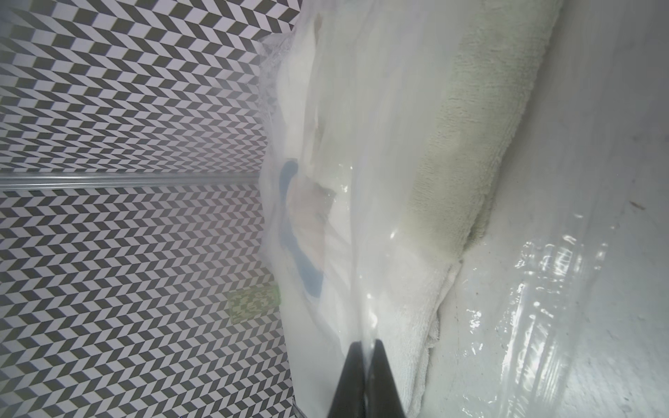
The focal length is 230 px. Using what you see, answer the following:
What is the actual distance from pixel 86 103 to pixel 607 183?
71.4 cm

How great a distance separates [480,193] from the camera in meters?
0.144

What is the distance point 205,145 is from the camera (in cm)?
68.1

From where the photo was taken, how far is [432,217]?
0.556ft

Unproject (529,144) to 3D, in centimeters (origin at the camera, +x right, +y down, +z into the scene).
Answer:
(9.8, -3.3, 12.2)

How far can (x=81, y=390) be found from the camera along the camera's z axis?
20.84 inches

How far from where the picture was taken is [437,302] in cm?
17.6

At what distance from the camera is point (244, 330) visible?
73.5cm

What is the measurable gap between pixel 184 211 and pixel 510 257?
2.766 feet

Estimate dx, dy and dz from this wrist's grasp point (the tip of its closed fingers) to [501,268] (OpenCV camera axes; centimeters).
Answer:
(9.0, -2.0, 4.6)

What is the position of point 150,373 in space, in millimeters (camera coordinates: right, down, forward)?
(-492, 382, 598)

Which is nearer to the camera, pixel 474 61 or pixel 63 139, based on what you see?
pixel 474 61

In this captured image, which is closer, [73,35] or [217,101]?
[73,35]

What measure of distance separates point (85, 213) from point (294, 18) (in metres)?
0.703

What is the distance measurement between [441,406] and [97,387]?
0.776 m

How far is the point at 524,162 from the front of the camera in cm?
12.5

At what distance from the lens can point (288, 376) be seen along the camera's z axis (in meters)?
0.766

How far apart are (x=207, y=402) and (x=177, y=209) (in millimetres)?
524

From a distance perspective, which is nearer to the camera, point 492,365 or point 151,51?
point 492,365

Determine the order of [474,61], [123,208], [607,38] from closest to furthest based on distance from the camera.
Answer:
1. [607,38]
2. [474,61]
3. [123,208]

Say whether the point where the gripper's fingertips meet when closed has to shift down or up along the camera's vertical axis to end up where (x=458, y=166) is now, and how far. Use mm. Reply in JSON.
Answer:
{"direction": "up", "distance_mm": 79}

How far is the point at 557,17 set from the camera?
10.9 cm

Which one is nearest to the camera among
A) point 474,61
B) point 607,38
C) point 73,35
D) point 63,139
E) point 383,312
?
point 607,38

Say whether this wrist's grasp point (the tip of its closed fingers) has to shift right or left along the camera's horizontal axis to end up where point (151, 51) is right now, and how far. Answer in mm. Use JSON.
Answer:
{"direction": "left", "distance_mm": 322}

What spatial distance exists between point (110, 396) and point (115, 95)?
24.78 inches

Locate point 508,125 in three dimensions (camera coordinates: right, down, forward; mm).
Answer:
(91, -45, 128)

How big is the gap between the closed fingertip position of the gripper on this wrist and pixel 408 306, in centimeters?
10.9
